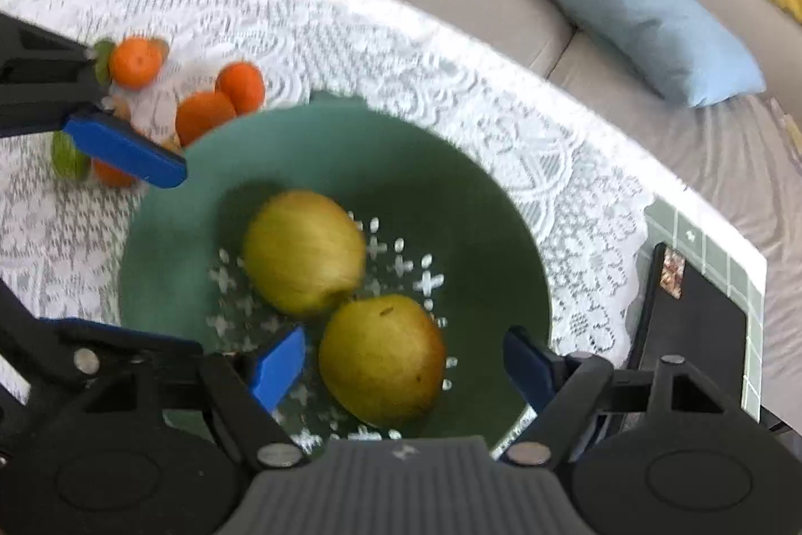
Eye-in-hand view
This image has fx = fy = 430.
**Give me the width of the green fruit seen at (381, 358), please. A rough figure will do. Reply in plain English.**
About 60 mm.

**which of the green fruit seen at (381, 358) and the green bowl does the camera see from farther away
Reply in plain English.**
The green bowl is the farther one.

